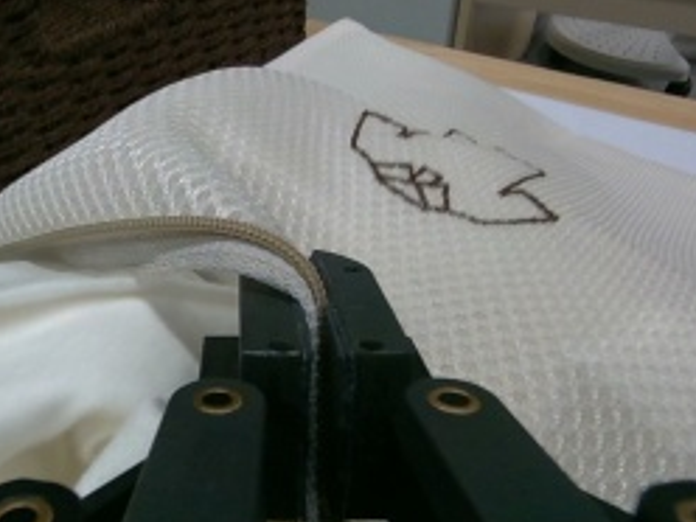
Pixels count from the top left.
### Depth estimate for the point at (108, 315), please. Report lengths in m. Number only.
0.114

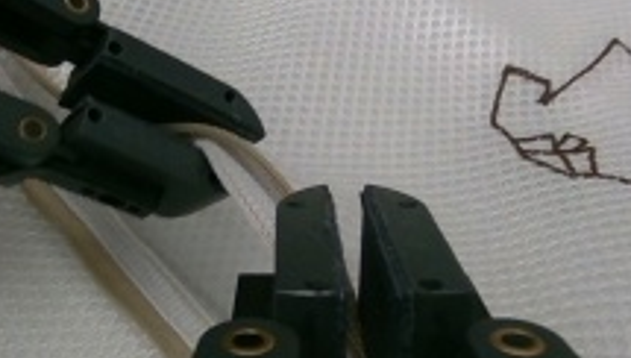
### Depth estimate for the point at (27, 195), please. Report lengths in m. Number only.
0.170

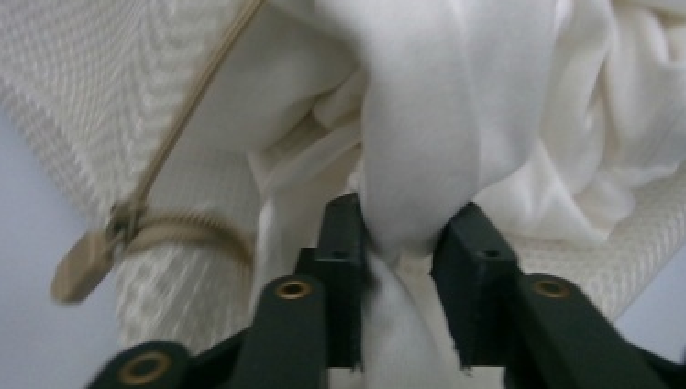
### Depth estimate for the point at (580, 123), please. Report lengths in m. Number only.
0.124

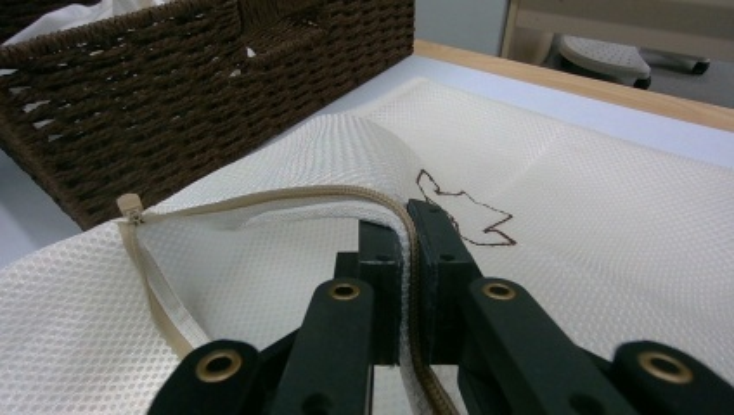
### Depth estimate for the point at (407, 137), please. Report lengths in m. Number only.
0.309

